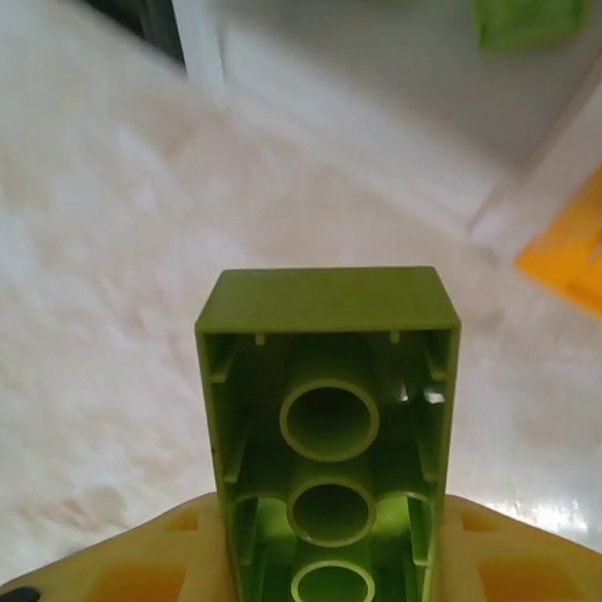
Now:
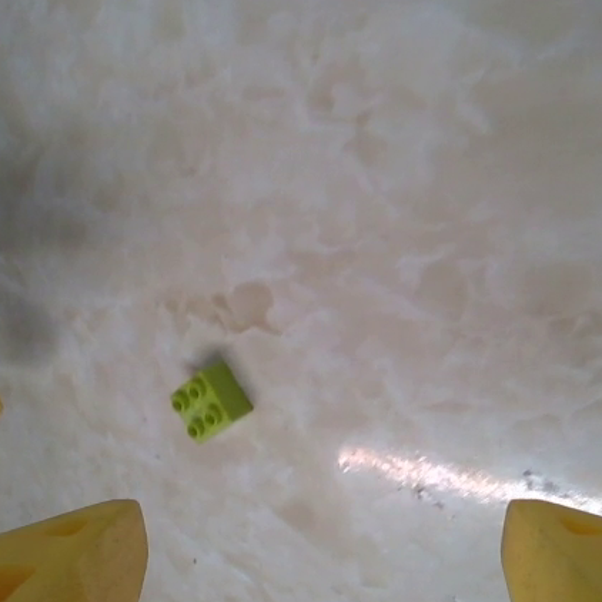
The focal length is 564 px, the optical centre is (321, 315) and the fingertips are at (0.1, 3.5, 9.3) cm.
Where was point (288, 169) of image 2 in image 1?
[113, 382]
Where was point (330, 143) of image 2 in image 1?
[148, 358]
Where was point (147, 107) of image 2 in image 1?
out of view
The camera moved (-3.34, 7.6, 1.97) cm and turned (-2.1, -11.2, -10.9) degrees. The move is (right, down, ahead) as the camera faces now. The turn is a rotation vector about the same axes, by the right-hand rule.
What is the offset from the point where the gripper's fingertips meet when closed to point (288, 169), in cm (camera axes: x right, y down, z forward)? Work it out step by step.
Match in image 1: (113, 382)
Lens distortion: small
Without the rotation = (113, 382) rotated by (2.1, 11.2, 10.9) degrees = (225, 330)
Shift in y = 330 - 169 = 161 px
Pixels from centre = 330 - 315 = 15 px
Depth = (focal length × move down - pixels from centre × move ahead) / shift = (564 × 7.6 - 15 × 1.97) / 161 = (4286.4 - 29.55) / 161 = 4256.85 / 161 = 26.4 cm
Right of the camera = (x - centre x) × depth / focal length = (288 - 321) × 26.4 / 564 = -1.5 cm
Down from the camera = (y - centre y) × depth / focal length = (169 - 315) × 26.4 / 564 = -6.8 cm
From the fingertips = (right, down, depth) - fingertips = (-1.5, -6.8, 26.4) - (0.1, 3.5, 9.3) = (-1.6, -10.3, 17.1) cm
Is that point where the fingertips would close? no
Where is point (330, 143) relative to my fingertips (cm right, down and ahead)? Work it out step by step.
Match in image 1: (148, 358)
Lens distortion: small
Without the rotation = (148, 358) rotated by (2.1, 11.2, 10.9) degrees = (260, 314)
Shift in y = 314 - 143 = 171 px
Pixels from centre = 314 - 315 = -1 px
Depth = (focal length × move down - pixels from centre × move ahead) / shift = (564 × 7.6 - (-1) × 1.97) / 171 = (4286.4 - (-1.97)) / 171 = 4288.37 / 171 = 25.1 cm
Right of the camera = (x - centre x) × depth / focal length = (330 - 321) × 25.1 / 564 = 0.4 cm
Down from the camera = (y - centre y) × depth / focal length = (143 - 315) × 25.1 / 564 = -7.7 cm
From the fingertips = (right, down, depth) - fingertips = (0.4, -7.7, 25.1) - (0.1, 3.5, 9.3) = (0.3, -11.2, 15.8) cm
Is that point where the fingertips would close? no
